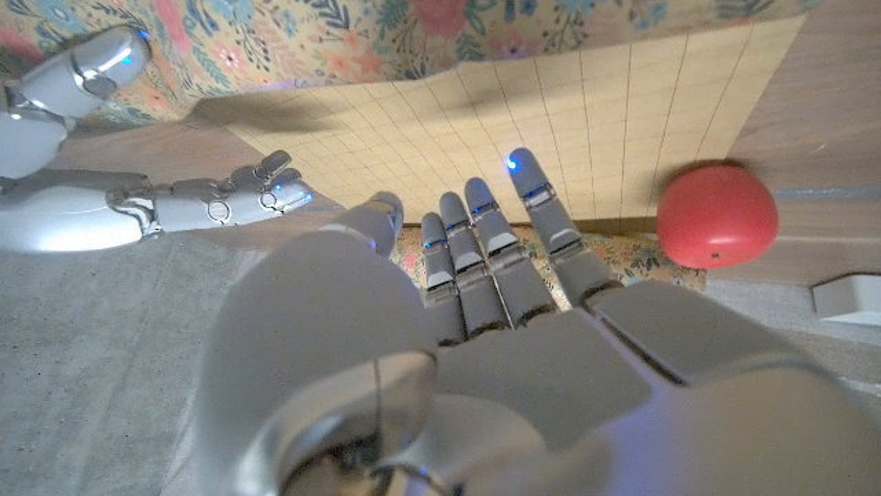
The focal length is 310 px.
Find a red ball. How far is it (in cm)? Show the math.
Location: (717, 208)
Endpoints: (701, 167), (729, 265)
Size in pixels = √((729 − 701)² + (265 − 167)²) = 102 px
Real size ≈ 8.1 cm
Distance = focal length × real size ÷ size in pixels = 310 × 8.1 ÷ 102 = 24.6 cm
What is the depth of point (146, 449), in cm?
74.6
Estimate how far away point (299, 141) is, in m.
0.34
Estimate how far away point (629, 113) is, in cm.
22.6
